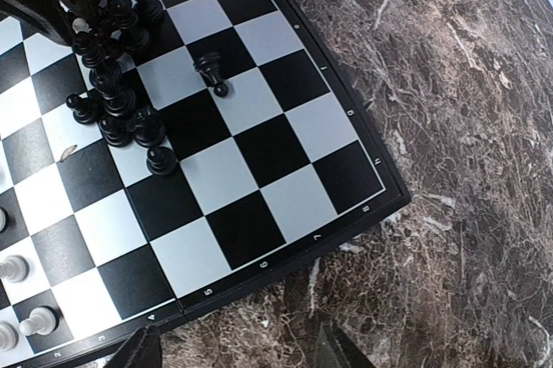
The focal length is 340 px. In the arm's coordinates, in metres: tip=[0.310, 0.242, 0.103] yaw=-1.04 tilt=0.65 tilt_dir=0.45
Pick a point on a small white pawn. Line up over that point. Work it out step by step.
Small white pawn: at (2, 339)
Going straight down, the gripper lands at: (229, 302)
Gap right in the image ≈ -0.129 m
Gap up in the image ≈ -0.032 m
Image right, in the arm's axes = (cos(yaw), sin(yaw)) = (cos(-1.04), sin(-1.04)) = (0.506, -0.862)
Image up, in the arm's axes = (-sin(yaw), cos(yaw)) = (0.862, 0.506)
Move = gap right × image right + gap up × image up = -0.129 × (0.506, -0.862) + (-0.032) × (0.862, 0.506) = (-0.093, 0.095) m
Goal = tip + move = (0.310, 0.242) + (-0.093, 0.095) = (0.217, 0.337) m
Length of the move = √((-0.093)² + 0.095²) = 0.133 m
Lined up before moving (within 0.02 m)? 0.133 ≥ 0.02, so no
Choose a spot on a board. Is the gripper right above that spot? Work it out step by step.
Board: at (288, 172)
Going straight down, the gripper lands at: (229, 302)
Gap right in the image ≈ 0.030 m
Gap up in the image ≈ 0.067 m
Image right, in the arm's axes = (cos(yaw), sin(yaw)) = (cos(-1.04), sin(-1.04)) = (0.506, -0.862)
Image up, in the arm's axes = (-sin(yaw), cos(yaw)) = (0.862, 0.506)
Move = gap right × image right + gap up × image up = 0.030 × (0.506, -0.862) + 0.067 × (0.862, 0.506) = (0.073, 0.008) m
Goal = tip + move = (0.310, 0.242) + (0.073, 0.008) = (0.383, 0.250) m
Length of the move = √(0.073² + 0.008²) = 0.073 m
Lined up (within 0.02 m)? 0.073 ≥ 0.02, so no
